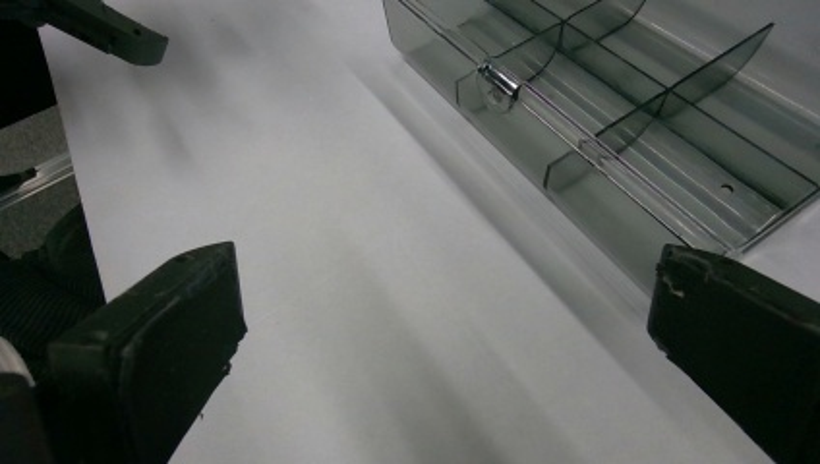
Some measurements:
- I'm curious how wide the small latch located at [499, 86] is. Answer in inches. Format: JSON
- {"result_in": 0.5}
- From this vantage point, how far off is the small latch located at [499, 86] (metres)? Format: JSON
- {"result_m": 0.152}
